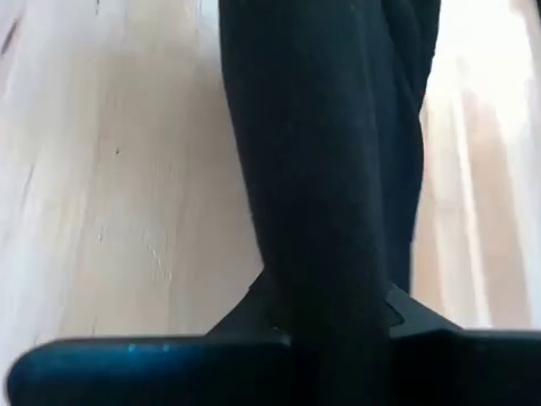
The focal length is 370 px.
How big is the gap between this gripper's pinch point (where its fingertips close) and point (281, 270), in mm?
28

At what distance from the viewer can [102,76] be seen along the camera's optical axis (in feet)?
0.689

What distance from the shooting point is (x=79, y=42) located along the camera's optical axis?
0.210m

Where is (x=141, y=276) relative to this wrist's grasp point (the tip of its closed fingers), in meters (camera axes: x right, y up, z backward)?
(-0.079, -0.020, -0.083)

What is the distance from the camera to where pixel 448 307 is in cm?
26.2

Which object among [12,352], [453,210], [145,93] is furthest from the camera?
[453,210]

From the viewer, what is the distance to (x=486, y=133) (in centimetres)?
32.7

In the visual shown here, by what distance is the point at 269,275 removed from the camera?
0.265ft

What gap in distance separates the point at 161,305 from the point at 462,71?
328 millimetres

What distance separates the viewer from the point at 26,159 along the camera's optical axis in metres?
0.185

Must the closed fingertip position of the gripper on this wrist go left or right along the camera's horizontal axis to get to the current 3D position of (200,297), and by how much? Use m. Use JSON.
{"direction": "left", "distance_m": 0.050}

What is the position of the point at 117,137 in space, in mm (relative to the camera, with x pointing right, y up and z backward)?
(-86, 37, -205)

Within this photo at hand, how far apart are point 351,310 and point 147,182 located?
6.42 inches

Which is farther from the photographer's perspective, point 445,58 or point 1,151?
point 445,58

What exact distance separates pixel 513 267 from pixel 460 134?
0.120 m

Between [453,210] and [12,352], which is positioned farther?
[453,210]

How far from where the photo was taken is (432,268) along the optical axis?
26.6 cm

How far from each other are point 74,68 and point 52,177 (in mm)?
66

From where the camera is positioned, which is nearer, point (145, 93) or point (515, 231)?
point (145, 93)

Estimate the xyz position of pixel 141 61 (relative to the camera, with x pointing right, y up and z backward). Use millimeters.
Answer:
(-78, 86, -221)

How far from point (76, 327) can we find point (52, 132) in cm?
10.1

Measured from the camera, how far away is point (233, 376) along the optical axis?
1.37 inches

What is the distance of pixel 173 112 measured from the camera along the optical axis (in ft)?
0.725

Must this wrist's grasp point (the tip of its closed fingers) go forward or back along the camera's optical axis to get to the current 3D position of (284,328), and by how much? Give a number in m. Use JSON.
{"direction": "back", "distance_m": 0.050}

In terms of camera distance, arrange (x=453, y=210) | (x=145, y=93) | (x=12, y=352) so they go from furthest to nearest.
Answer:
(x=453, y=210), (x=145, y=93), (x=12, y=352)

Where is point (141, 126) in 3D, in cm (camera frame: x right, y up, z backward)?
(-7.5, 4.4, -21.2)

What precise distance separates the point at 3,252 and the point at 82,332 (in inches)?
2.09
